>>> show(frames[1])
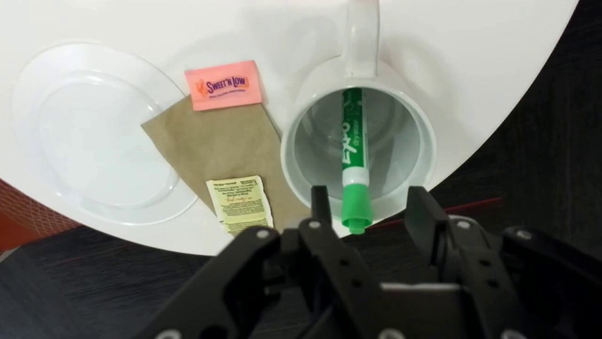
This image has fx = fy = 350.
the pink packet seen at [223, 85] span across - 3.5 cm
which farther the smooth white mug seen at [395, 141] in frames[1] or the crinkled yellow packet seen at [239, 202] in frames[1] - the crinkled yellow packet
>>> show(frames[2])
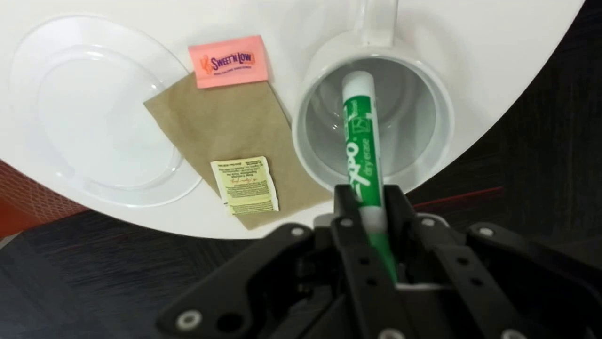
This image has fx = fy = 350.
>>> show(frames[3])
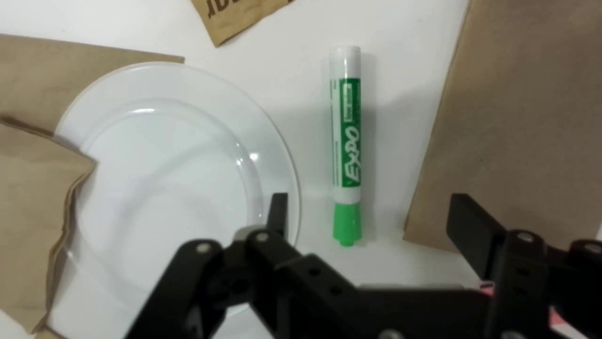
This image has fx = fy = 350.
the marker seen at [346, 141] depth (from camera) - 20.2 cm
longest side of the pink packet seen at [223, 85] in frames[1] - 6.1 cm
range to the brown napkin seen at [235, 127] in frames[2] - 31.2 cm
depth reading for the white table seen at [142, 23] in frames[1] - 27.5 cm
